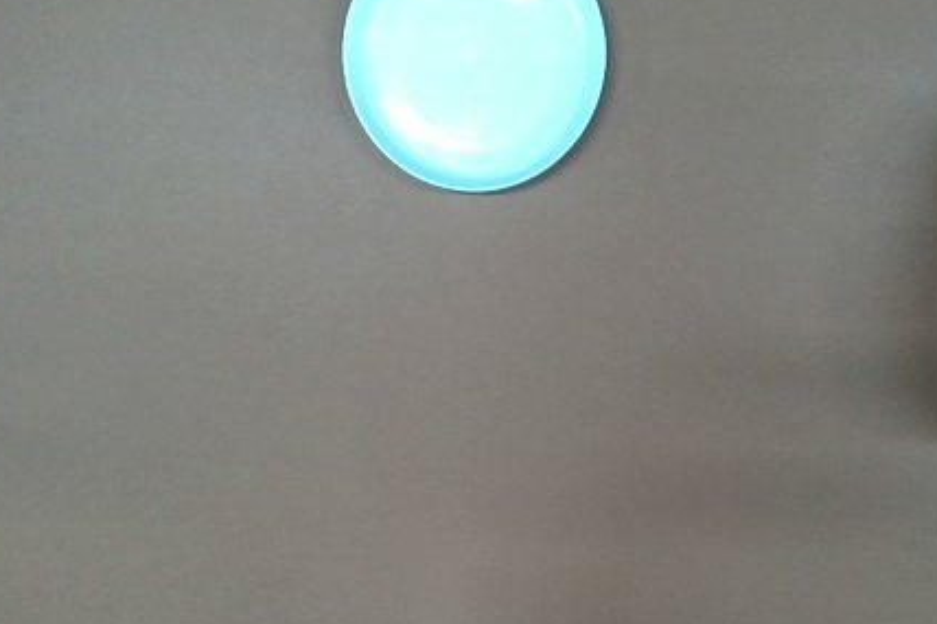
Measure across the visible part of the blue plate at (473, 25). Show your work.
True size ≈ 18.4 cm
Opposite edges: (344, 53), (605, 53)
Size in the image = 605 − 344 = 261 px
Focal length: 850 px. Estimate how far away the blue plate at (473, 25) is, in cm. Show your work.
Depth = focal length × true size ÷ size in the image = 850 × 18.4 ÷ 261 = 59.9 cm
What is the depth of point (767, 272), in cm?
63.3
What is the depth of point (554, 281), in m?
0.639
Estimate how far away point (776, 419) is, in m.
0.655
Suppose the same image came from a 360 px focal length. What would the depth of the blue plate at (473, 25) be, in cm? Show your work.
Depth = focal length × true size ÷ size in the image = 360 × 18.4 ÷ 261 = 25.4 cm
